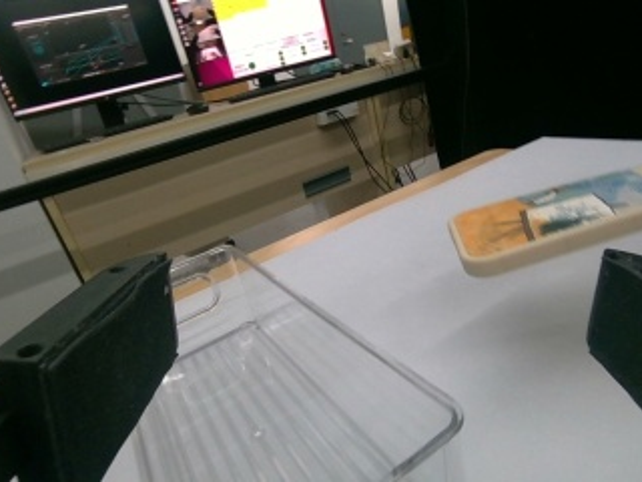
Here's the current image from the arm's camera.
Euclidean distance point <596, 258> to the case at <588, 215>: 15 cm
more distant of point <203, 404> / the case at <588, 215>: point <203, 404>
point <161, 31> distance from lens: 165 cm
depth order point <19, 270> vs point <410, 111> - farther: point <410, 111>
